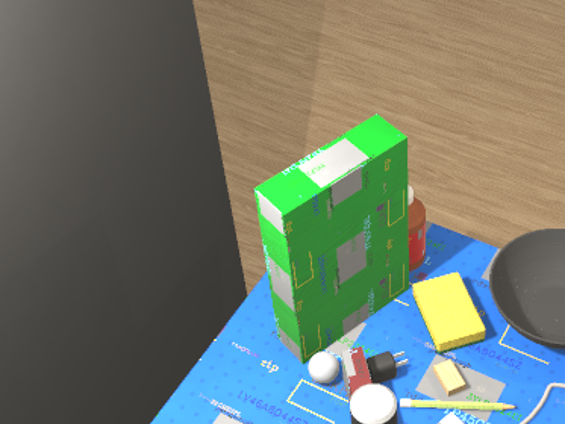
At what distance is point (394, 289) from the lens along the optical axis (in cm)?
143.5

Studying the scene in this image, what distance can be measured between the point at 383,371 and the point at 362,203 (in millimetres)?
227

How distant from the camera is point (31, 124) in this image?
4.270 ft

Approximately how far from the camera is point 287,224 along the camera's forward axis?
119.2 centimetres

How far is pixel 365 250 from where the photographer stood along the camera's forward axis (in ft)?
4.363

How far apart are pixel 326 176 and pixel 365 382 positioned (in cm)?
26.4

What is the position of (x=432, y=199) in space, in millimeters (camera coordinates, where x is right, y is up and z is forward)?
(382, 32, 2677)

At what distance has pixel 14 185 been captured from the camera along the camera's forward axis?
51.83 inches

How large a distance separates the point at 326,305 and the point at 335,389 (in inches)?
4.40

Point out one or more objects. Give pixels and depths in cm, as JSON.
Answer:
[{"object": "pencil", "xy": [455, 405], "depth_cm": 132.4}, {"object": "box", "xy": [337, 235], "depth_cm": 126.9}, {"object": "ball", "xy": [323, 367], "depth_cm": 134.7}]

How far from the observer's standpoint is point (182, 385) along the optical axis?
1.394 metres

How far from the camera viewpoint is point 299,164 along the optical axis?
1227mm

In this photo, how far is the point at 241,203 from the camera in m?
2.728

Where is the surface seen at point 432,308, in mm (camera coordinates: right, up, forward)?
(199, -127, 1401)
